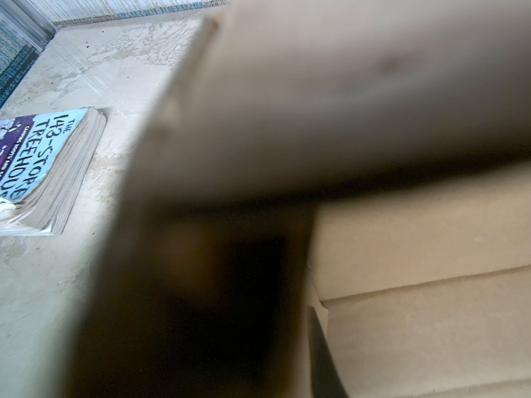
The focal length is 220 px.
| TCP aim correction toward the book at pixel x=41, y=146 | 0.25 metres left, then 0.02 metres up. |
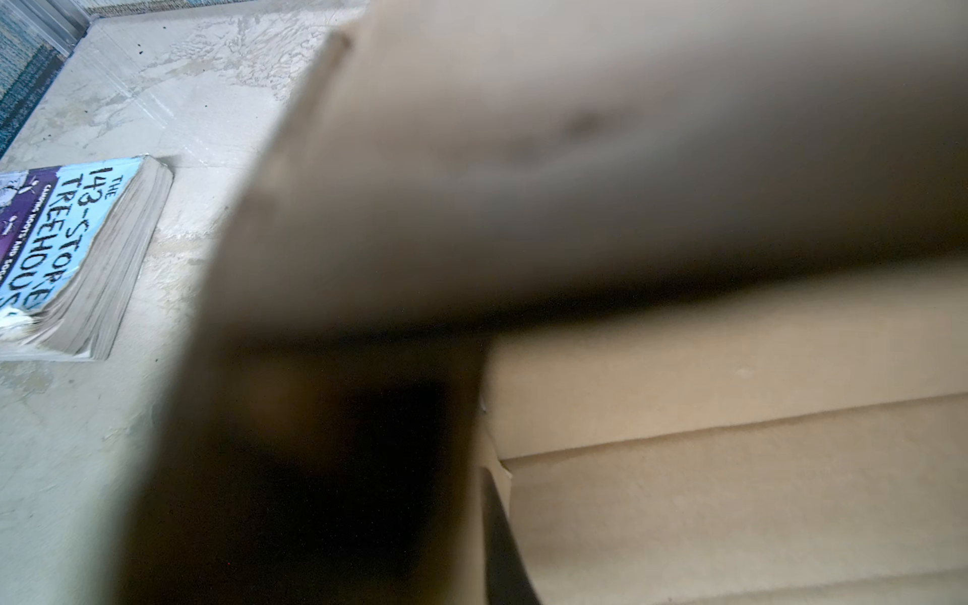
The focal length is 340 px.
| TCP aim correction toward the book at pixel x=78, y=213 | 0.24 metres left, then 0.03 metres up. |
